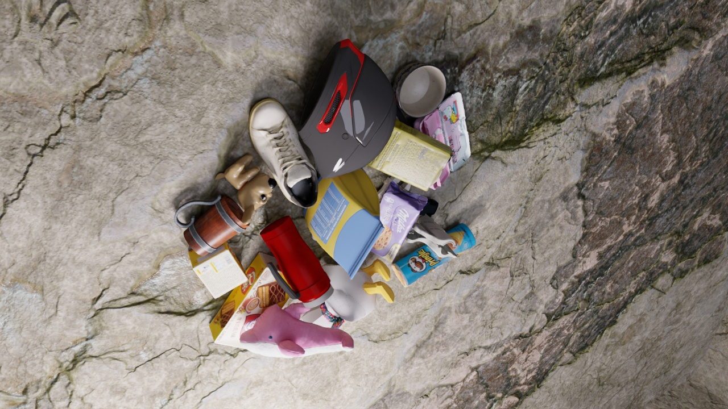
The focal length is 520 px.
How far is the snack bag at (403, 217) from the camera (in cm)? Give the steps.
Opposite edges: (408, 192), (374, 254)
True size parallel to the image plane ≈ 16.9 cm
Apparent size = √((408 - 374)² + (254 - 192)²) = 71 px
Distance = focal length · true size / apparent size = 520 · 16.9 / 71 = 123.8 cm
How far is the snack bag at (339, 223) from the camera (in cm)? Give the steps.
Opposite edges: (319, 182), (375, 243)
True size parallel to the image plane ≈ 17.4 cm
Apparent size = √((375 - 319)² + (243 - 182)²) = 83 px
Distance = focal length · true size / apparent size = 520 · 17.4 / 83 = 109.0 cm
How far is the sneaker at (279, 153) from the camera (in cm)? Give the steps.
Opposite edges: (256, 103), (311, 205)
True size parallel to the image plane ≈ 23.1 cm
Apparent size = √((311 - 256)² + (205 - 103)²) = 116 px
Distance = focal length · true size / apparent size = 520 · 23.1 / 116 = 103.6 cm
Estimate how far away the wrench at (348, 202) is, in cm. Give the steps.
Opposite edges: (306, 221), (378, 192)
True size parallel to the image plane ≈ 18.4 cm
Apparent size = √((378 - 306)² + (221 - 192)²) = 78 px
Distance = focal length · true size / apparent size = 520 · 18.4 / 78 = 122.7 cm
